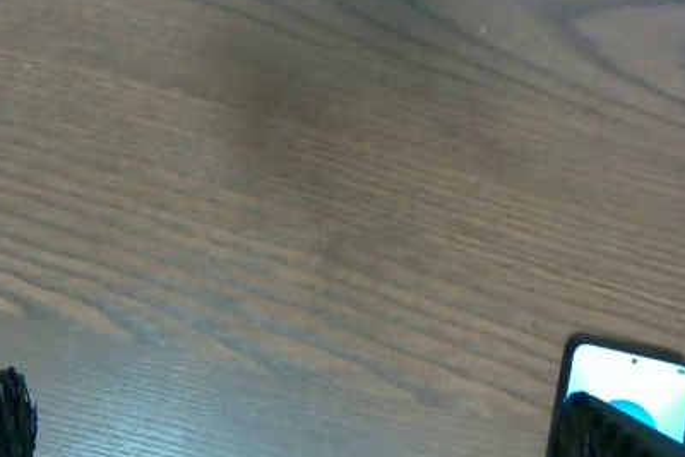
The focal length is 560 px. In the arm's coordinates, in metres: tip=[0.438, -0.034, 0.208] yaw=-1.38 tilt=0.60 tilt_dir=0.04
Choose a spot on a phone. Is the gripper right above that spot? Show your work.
Phone: at (636, 375)
Going straight down, the gripper lands at: (250, 345)
Offset right in the image ≈ 0.221 m
Offset up in the image ≈ -0.016 m
Image right, in the arm's axes = (cos(yaw), sin(yaw)) = (cos(-1.38), sin(-1.38)) = (0.190, -0.982)
Image up, in the arm's axes = (-sin(yaw), cos(yaw)) = (0.982, 0.190)
Move = offset right × image right + offset up × image up = 0.221 × (0.190, -0.982) + (-0.016) × (0.982, 0.190) = (0.026, -0.220) m
Target = tip + move = (0.438, -0.034) + (0.026, -0.220) = (0.464, -0.254) m
Distance to move = √(0.026² + (-0.220)²) = 0.222 m
Lined up (within 0.02 m)? 0.222 ≥ 0.02, so no
